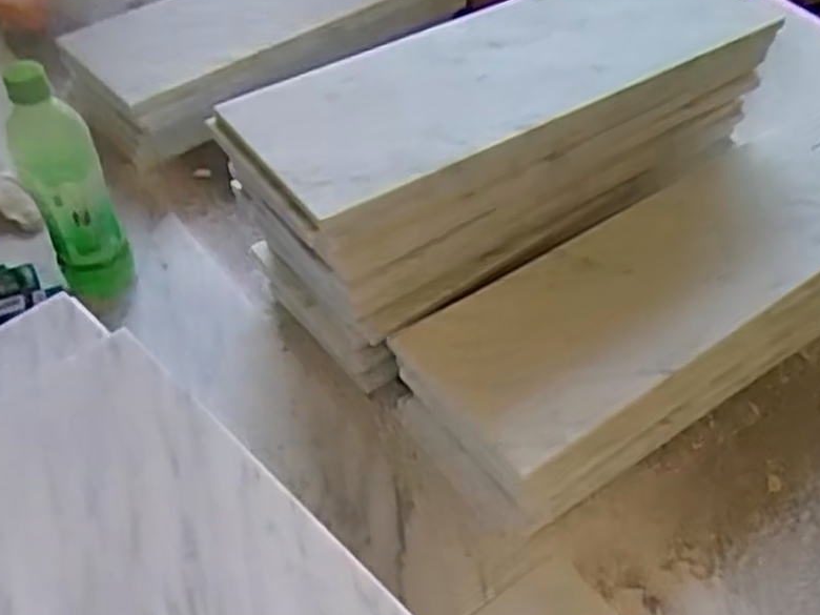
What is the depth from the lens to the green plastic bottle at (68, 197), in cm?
68.4
